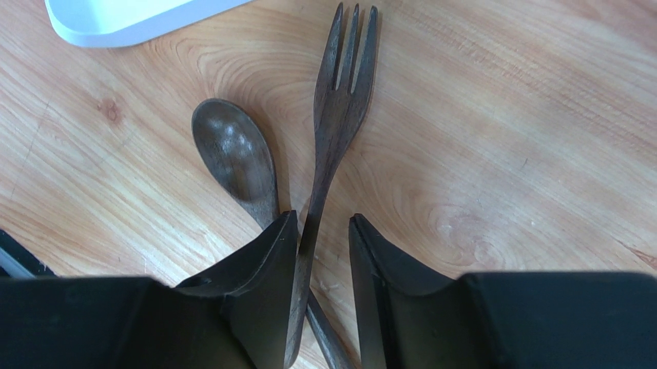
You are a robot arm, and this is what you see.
How far apart are the jaw tips and the dark wooden fork at (339, 100)? I need it in cm. No need to be exact. Say it as you would aloud.
Answer: five centimetres
